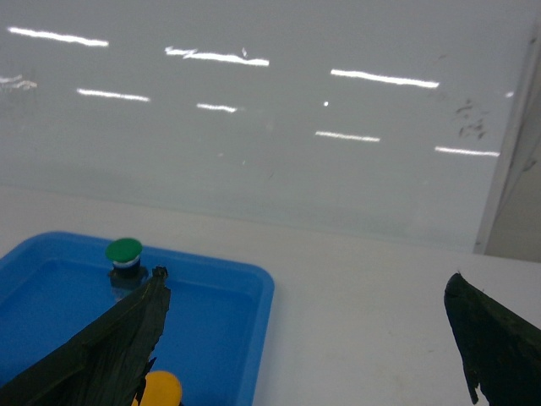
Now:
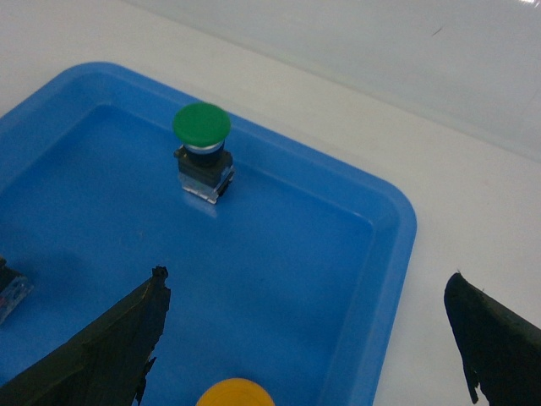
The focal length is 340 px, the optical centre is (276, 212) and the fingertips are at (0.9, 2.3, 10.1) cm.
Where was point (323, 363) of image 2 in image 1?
[223, 389]
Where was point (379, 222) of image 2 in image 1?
[252, 292]
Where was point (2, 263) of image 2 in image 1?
out of view
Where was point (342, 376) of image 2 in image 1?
[233, 388]
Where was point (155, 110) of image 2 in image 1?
[91, 254]
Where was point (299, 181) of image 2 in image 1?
[199, 279]
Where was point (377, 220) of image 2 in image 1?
[251, 291]
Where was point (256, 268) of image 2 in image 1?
[173, 339]
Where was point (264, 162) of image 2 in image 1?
[177, 273]
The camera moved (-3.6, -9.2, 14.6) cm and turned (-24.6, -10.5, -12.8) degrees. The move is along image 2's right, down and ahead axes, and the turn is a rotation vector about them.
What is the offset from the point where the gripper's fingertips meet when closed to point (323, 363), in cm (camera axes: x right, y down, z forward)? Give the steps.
Same point in image 1: (223, 389)
Lens distortion: small
Corrected for the turn = (223, 389) rotated by (24.6, 10.5, 12.8) degrees = (270, 221)
Disparity in y = 221 - 363 = -142 px
Pixels from centre = 221 - 212 = 9 px
Depth = (focal length × move down - pixels from centre × move ahead) / disparity = (340 × (-9.2) - 9 × 14.6) / (-142) = (-3128 - 131.4) / (-142) = -3259.4 / (-142) = 23.0 cm
Right of the camera = (x - centre x) × depth / focal length = (323 - 276) × 23.0 / 340 = 3.2 cm
Down from the camera = (y - centre y) × depth / focal length = (363 - 212) × 23.0 / 340 = 10.2 cm
Offset = (right, down, depth) - fingertips = (3.2, 10.2, 23.0) - (0.9, 2.3, 10.1) = (2.3, 7.9, 12.9) cm
Is that point where the fingertips would close? no
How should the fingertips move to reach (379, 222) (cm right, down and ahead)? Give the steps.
Same point in image 1: (252, 292)
Lens distortion: small
Corrected for the turn = (252, 292) rotated by (24.6, 10.5, 12.8) degrees = (314, 144)
Disparity in y = 144 - 222 = -78 px
Pixels from centre = 144 - 212 = -68 px
Depth = (focal length × move down - pixels from centre × move ahead) / disparity = (340 × (-9.2) - (-68) × 14.6) / (-78) = (-3128 - (-992.8)) / (-78) = -2135.2 / (-78) = 27.4 cm
Right of the camera = (x - centre x) × depth / focal length = (379 - 276) × 27.4 / 340 = 8.3 cm
Down from the camera = (y - centre y) × depth / focal length = (222 - 212) × 27.4 / 340 = 0.8 cm
Offset = (right, down, depth) - fingertips = (8.3, 0.8, 27.4) - (0.9, 2.3, 10.1) = (7.4, -1.5, 17.3) cm
Is that point where the fingertips would close? no
